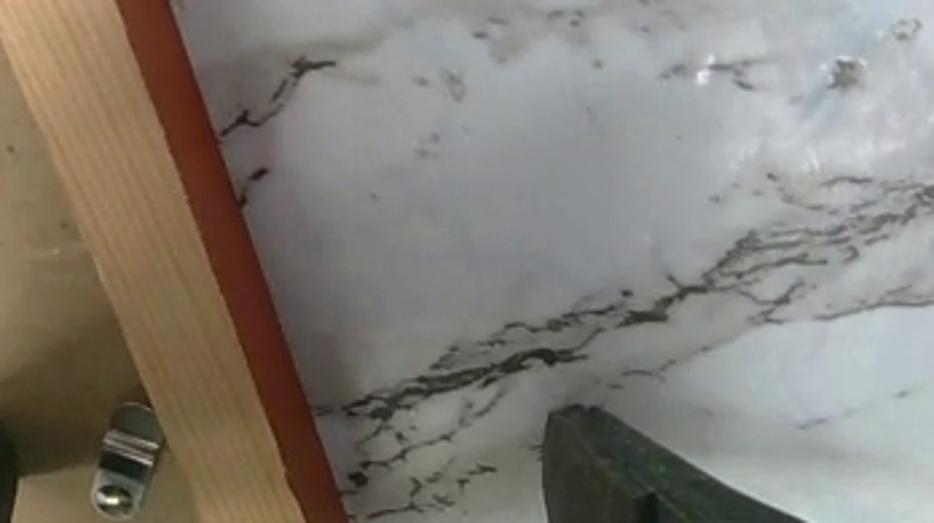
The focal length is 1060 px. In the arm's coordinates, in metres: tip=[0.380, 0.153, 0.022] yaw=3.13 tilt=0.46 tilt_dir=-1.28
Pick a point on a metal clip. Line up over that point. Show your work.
Metal clip: pixel (135, 438)
Spot straight below the gripper: (275, 434)
Offset right in the image ≈ -0.021 m
Offset up in the image ≈ -0.003 m
Image right, in the arm's axes = (cos(yaw), sin(yaw)) = (cos(3.13), sin(3.13)) = (-1.000, 0.012)
Image up, in the arm's axes = (-sin(yaw), cos(yaw)) = (-0.012, -1.000)
Move = offset right · image right + offset up · image up = -0.021 · (-1.000, 0.012) + (-0.003) · (-0.012, -1.000) = (0.021, 0.003) m
New position = tip + move = (0.380, 0.153) + (0.021, 0.003) = (0.401, 0.156) m
Distance to move = √(0.021² + 0.003²) = 0.021 m
Already lined up (within 0.02 m)? 0.021 ≥ 0.02, so no
